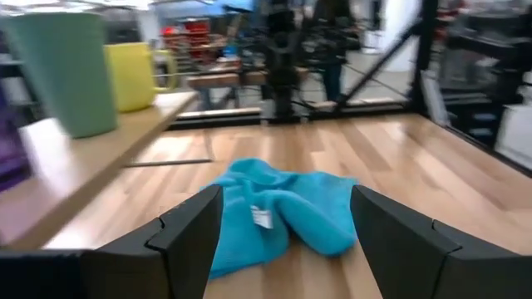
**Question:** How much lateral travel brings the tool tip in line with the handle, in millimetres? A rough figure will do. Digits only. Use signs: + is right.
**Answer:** -155

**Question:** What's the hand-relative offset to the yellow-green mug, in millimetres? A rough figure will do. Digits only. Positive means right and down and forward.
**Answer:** -200, -46, 288

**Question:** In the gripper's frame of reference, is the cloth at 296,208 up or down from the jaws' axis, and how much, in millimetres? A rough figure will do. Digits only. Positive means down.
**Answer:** 108

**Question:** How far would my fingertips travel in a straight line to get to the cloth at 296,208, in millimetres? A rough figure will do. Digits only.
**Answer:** 201

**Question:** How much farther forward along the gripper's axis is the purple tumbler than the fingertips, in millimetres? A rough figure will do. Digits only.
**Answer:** 90

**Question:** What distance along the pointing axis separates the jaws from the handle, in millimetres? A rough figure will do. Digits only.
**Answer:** 327

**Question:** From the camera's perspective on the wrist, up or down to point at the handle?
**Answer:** up

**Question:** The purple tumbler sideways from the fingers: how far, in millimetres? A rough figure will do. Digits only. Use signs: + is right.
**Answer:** -204

